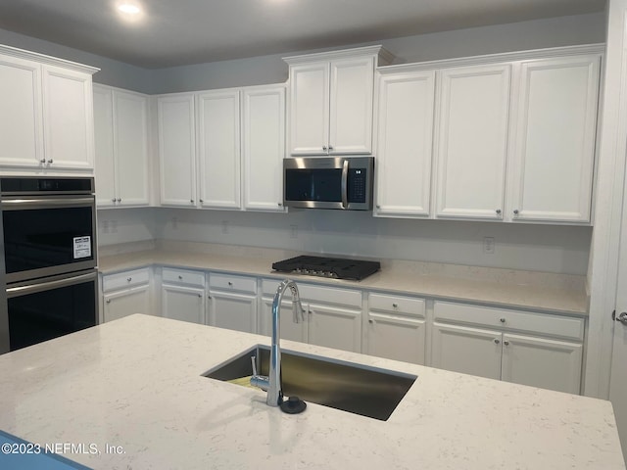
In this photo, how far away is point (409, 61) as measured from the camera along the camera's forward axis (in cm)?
349

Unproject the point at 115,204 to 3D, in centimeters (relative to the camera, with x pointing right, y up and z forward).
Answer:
(-169, 26, 394)

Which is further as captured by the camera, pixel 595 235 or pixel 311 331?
pixel 311 331

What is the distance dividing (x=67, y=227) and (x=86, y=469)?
2387 mm

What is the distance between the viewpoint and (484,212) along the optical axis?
9.87 feet

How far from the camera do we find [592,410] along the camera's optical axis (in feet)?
4.52

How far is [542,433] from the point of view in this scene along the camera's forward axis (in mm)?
1247

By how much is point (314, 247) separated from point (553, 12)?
2397 mm

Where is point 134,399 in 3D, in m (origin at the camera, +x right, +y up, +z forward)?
(-0.55, -0.50, 1.42)

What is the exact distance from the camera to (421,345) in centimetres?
302

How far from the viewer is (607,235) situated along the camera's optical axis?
2.41m

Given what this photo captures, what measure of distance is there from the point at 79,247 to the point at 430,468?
2.89 meters

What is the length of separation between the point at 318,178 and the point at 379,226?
659 millimetres

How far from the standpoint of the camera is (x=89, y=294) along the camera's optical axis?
331cm

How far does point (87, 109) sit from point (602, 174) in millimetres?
3355

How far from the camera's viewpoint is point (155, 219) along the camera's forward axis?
190 inches

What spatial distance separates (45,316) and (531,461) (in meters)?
2.96

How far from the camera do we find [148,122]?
4.23m

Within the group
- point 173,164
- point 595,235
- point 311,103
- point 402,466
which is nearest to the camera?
point 402,466

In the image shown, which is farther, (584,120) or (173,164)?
(173,164)

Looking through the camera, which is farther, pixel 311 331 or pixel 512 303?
pixel 311 331

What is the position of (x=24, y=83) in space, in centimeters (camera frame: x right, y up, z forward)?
(-185, 97, 296)

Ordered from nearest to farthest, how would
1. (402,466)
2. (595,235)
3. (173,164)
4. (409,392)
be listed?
(402,466)
(409,392)
(595,235)
(173,164)
